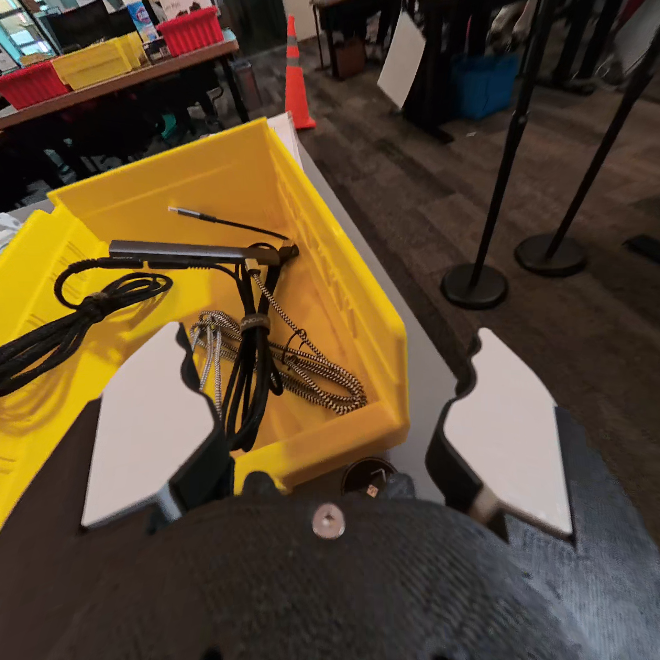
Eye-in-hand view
Question: Farther one, pixel 322,112 or pixel 322,335? Return JSON.
Answer: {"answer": "pixel 322,112"}

Question: Along the viewing direction, how far away is pixel 325,5, in feet? Return JSON.
Answer: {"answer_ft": 9.7}

Question: Say the depth of pixel 149,125. Answer in feet. Return JSON.
Answer: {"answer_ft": 6.2}

Question: Pixel 154,524 closer than pixel 571,98? Return JSON.
Answer: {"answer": true}

Question: distance camera pixel 612,494
Answer in feet. Return JSON.
Answer: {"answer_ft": 0.2}

Question: Tell me the distance between pixel 149,125 and pixel 325,5. Answer in feet. Return JSON.
Answer: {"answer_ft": 8.6}

Question: Using depth, how far is pixel 612,494 from pixel 322,335, in feet? Return JSON.
Answer: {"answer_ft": 0.6}

